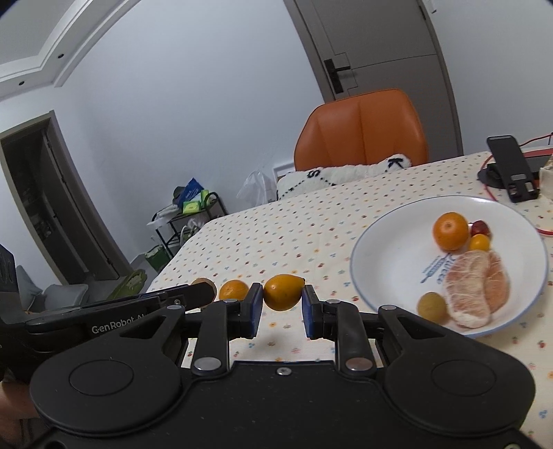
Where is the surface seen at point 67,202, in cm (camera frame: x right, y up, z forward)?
(-239.9, 27.7, 209.2)

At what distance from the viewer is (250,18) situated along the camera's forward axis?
4.229 ft

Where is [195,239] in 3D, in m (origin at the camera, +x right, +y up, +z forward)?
(-0.208, -0.027, 0.574)

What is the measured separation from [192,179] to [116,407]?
2.068m

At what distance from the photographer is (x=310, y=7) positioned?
1.183 metres

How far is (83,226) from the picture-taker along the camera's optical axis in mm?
2209

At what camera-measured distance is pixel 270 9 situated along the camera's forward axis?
1.234 m

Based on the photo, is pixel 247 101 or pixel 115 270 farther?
pixel 115 270

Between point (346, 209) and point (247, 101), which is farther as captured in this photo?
point (247, 101)

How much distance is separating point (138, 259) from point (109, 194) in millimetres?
805

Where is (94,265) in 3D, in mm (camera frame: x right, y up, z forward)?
(-2358, -465, 2538)

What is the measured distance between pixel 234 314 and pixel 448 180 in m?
0.431

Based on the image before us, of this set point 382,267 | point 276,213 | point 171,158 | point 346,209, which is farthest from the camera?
point 171,158

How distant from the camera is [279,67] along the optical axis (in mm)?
1453

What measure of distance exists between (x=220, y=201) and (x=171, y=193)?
0.486 m

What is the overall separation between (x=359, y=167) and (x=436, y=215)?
0.502 meters

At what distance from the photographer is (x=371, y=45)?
1.256 m

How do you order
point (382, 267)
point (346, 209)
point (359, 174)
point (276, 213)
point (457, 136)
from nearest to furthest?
point (382, 267) < point (346, 209) < point (276, 213) < point (359, 174) < point (457, 136)

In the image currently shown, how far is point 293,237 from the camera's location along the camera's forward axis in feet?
1.367

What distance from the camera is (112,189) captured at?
2.206 m

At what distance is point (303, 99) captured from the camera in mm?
1545

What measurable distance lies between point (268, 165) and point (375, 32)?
3.982 ft

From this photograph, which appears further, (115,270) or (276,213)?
(115,270)
